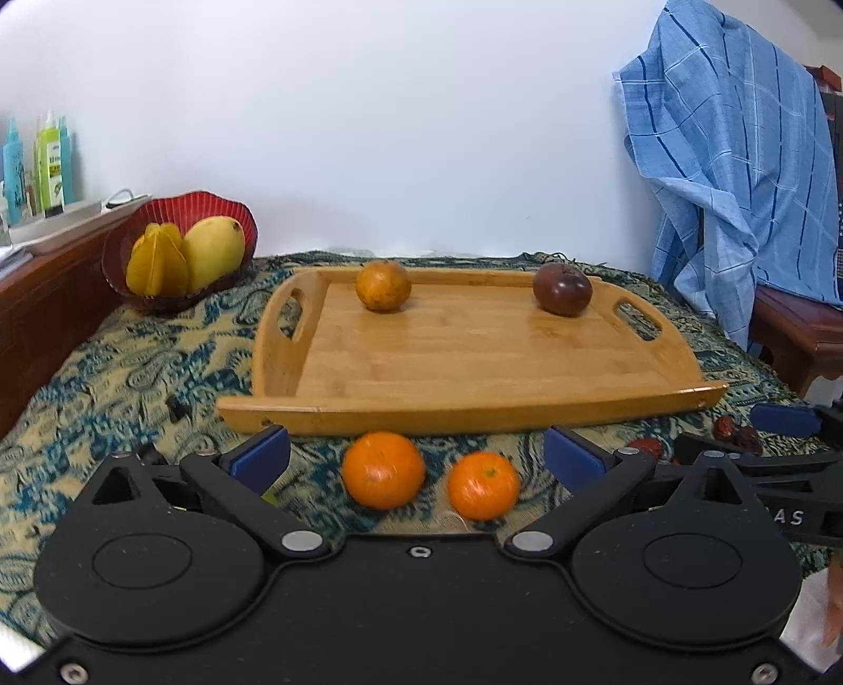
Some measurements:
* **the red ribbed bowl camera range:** 49.4 cm
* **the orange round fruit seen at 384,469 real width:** 4.1 cm
